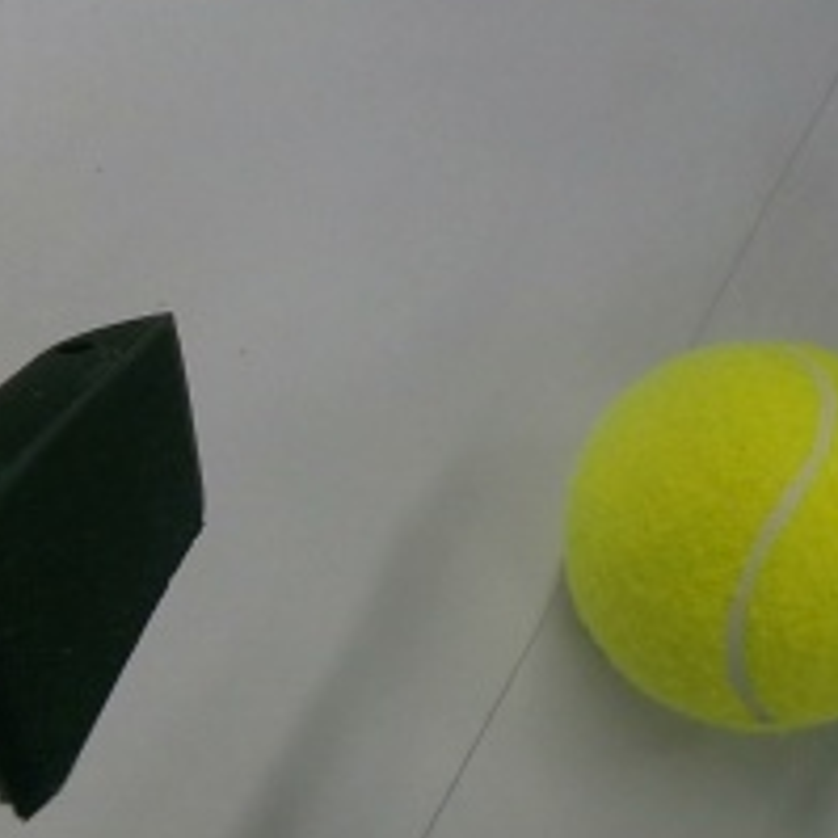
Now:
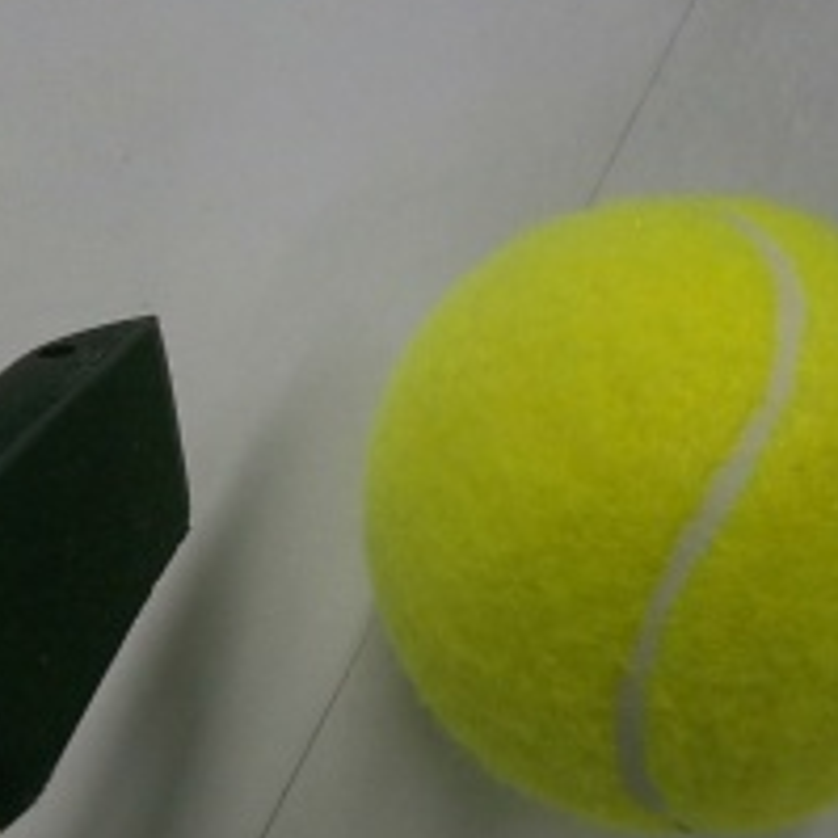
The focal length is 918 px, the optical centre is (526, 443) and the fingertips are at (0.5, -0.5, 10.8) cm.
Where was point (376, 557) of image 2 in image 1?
[581, 542]
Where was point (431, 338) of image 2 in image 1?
[616, 418]
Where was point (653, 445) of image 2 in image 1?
[752, 472]
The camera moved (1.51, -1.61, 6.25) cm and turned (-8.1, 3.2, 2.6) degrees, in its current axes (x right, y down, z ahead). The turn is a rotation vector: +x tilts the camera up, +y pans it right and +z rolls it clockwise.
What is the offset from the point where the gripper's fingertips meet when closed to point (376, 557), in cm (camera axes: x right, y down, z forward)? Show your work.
Same point in image 1: (581, 542)
Lens distortion: small
Without the rotation = (581, 542) rotated by (8.1, -3.2, -2.6) degrees = (531, 410)
Parallax in x = 531 - 376 = 155 px
Pixels from centre = 531 - 526 = 5 px
Depth = (focal length × move right - pixels from centre × move ahead) / parallax = (918 × 1.51 - 5 × 6.25) / 155 = (1386.18 - 31.25) / 155 = 1354.93 / 155 = 8.7 cm
Right of the camera = (x - centre x) × depth / focal length = (376 - 526) × 8.7 / 918 = -1.4 cm
Down from the camera = (y - centre y) × depth / focal length = (557 - 443) × 8.7 / 918 = 1.1 cm
Offset = (right, down, depth) - fingertips = (-1.4, 1.1, 8.7) - (0.5, -0.5, 10.8) = (-1.9, 1.6, -2.1) cm
Between the fingers? yes
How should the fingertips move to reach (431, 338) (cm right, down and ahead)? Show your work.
Same point in image 1: (616, 418)
Lens distortion: small
Without the rotation = (616, 418) rotated by (8.1, -3.2, -2.6) degrees = (561, 284)
Parallax in x = 561 - 431 = 130 px
Pixels from centre = 561 - 526 = 35 px
Depth = (focal length × move right - pixels from centre × move ahead) / parallax = (918 × 1.51 - 35 × 6.25) / 130 = (1386.18 - 218.75) / 130 = 1167.43 / 130 = 9.0 cm
Right of the camera = (x - centre x) × depth / focal length = (431 - 526) × 9.0 / 918 = -0.9 cm
Down from the camera = (y - centre y) × depth / focal length = (338 - 443) × 9.0 / 918 = -1.0 cm
Offset = (right, down, depth) - fingertips = (-0.9, -1.0, 9.0) - (0.5, -0.5, 10.8) = (-1.4, -0.5, -1.8) cm
Between the fingers? maybe
